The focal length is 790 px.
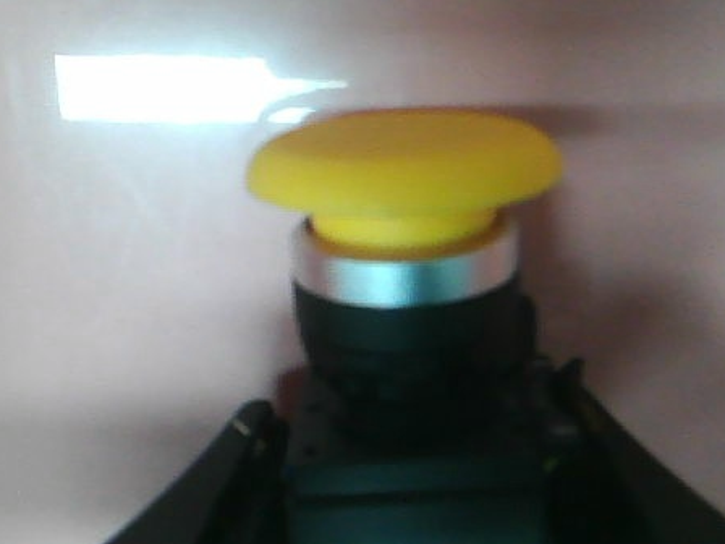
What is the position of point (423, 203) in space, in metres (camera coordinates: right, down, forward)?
(0.007, -0.008, 0.088)

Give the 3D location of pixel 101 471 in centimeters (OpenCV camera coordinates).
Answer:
(-4.3, 3.3, 13.6)

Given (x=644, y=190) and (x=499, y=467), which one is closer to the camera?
(x=499, y=467)

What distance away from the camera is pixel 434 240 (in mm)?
94

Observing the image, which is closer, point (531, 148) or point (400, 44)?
point (531, 148)

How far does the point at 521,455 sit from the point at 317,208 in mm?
38

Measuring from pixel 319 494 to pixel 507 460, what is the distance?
0.88 inches

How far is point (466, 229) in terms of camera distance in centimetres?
9.5

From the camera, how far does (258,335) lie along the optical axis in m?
0.129

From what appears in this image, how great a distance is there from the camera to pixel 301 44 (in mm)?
116

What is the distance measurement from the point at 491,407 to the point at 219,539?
0.121 feet

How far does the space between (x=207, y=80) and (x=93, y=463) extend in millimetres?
66

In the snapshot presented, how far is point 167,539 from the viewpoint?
7.9cm

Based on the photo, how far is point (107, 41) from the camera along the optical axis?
0.386ft

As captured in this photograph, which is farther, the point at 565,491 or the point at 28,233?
the point at 28,233

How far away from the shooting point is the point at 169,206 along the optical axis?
4.87 inches

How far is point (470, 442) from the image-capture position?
96 mm

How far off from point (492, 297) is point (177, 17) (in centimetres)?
6.2

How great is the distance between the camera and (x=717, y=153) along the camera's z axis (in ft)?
0.385

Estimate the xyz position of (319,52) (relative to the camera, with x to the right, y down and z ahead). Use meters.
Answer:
(-0.006, -0.032, 0.116)

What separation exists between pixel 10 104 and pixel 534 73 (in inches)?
3.06
